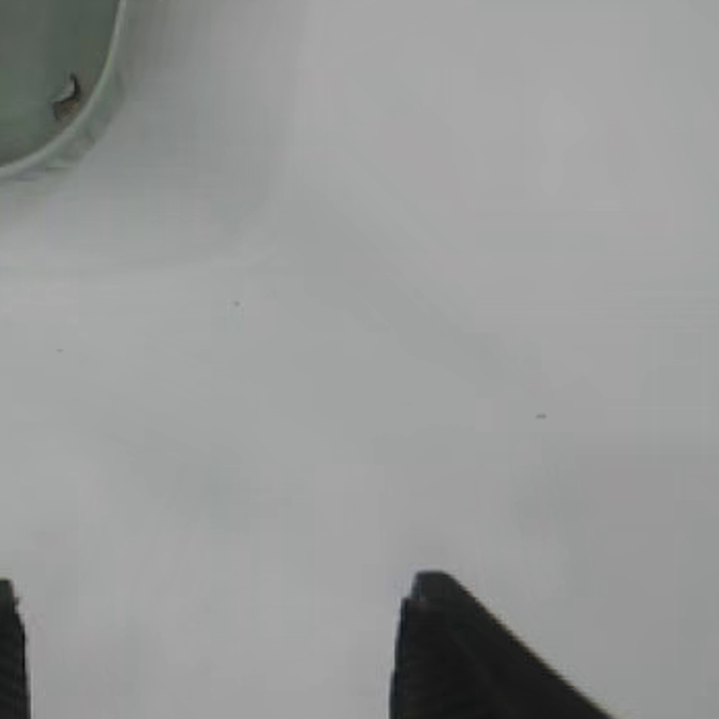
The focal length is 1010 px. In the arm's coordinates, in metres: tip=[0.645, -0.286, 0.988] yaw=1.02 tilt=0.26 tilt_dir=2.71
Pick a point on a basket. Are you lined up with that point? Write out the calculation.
Basket: at (34, 9)
Where the gripper would land: (214, 372)
Gap right in the picture ≈ -0.053 m
Gap up in the picture ≈ 0.109 m
Picture right, in the arm's axes = (cos(yaw), sin(yaw)) = (cos(1.02), sin(1.02)) = (0.523, 0.852)
Picture up, in the arm's axes = (-sin(yaw), cos(yaw)) = (-0.852, 0.523)
Move = gap right * picture right + gap up * picture up = -0.053 * (0.523, 0.852) + 0.109 * (-0.852, 0.523) = (-0.121, 0.012) m
Goal = tip + move = (0.645, -0.286) + (-0.121, 0.012) = (0.524, -0.274) m
Length of the move = sqrt((-0.121)^2 + 0.012^2) = 0.122 m
Lined up (within 0.02 m)? 0.122 >= 0.02, so no
